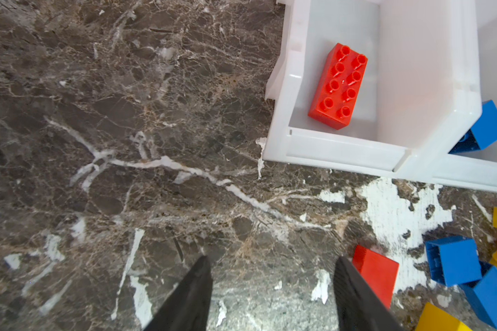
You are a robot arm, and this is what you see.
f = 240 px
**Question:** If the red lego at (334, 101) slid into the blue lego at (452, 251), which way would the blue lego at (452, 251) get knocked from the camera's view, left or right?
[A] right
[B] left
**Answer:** A

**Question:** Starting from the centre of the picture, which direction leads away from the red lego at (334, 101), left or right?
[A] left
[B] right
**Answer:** A

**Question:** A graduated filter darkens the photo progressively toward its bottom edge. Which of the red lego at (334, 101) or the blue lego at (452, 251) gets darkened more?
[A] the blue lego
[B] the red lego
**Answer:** A

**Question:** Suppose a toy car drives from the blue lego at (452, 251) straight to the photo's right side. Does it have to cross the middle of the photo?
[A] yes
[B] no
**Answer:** B

